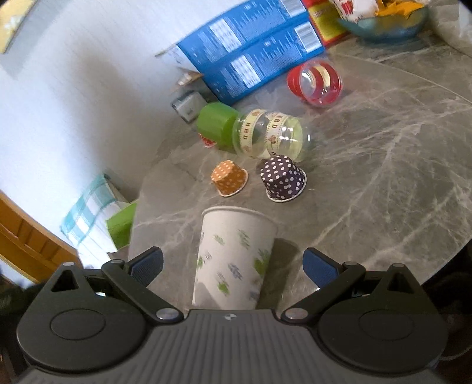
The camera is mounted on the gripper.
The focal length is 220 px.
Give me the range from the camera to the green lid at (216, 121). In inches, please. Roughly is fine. 13 inches
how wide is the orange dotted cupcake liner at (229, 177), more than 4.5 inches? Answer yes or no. no
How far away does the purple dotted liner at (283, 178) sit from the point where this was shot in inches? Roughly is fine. 9 inches
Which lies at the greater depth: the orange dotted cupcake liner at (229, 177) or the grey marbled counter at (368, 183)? the orange dotted cupcake liner
